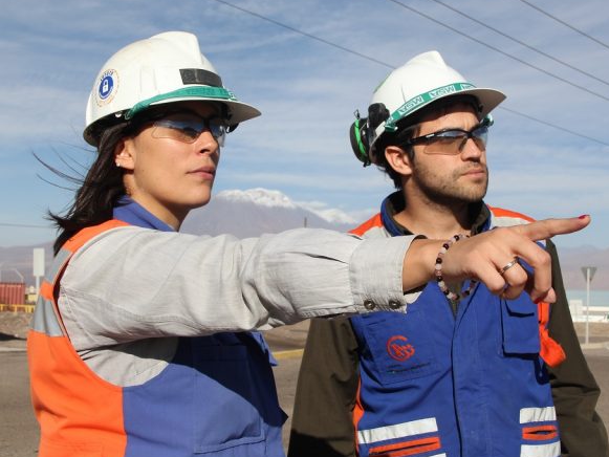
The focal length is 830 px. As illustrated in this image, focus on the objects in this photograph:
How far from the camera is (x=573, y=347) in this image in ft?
10.4

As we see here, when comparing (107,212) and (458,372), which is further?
(458,372)

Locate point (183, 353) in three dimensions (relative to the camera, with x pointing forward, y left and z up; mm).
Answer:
(2036, 293, -305)

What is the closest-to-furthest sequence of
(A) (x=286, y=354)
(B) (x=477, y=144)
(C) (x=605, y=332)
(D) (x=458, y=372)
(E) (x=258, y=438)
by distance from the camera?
(E) (x=258, y=438) → (D) (x=458, y=372) → (B) (x=477, y=144) → (A) (x=286, y=354) → (C) (x=605, y=332)

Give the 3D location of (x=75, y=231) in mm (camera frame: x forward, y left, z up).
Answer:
(2204, 601, -7)

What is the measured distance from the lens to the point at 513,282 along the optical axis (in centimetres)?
139

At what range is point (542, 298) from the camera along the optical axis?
1520 millimetres

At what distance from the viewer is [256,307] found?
64.4 inches

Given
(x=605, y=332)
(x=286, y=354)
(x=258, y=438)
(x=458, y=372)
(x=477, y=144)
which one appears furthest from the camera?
(x=605, y=332)

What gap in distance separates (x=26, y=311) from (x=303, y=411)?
3638 cm

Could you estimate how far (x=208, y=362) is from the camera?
6.82 ft

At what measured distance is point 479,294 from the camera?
2.97 metres

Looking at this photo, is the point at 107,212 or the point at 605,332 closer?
the point at 107,212

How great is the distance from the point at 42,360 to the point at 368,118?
2.11m

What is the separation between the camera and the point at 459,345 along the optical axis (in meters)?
2.88

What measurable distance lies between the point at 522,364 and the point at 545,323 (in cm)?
25

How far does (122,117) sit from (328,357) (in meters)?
1.27

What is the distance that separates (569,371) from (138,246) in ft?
6.46

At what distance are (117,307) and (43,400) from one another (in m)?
0.47

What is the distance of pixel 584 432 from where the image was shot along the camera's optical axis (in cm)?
306

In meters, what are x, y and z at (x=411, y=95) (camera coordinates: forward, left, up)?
(3.49, -0.45, 0.56)

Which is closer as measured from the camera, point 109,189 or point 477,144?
point 109,189

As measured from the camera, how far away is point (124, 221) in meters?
2.24
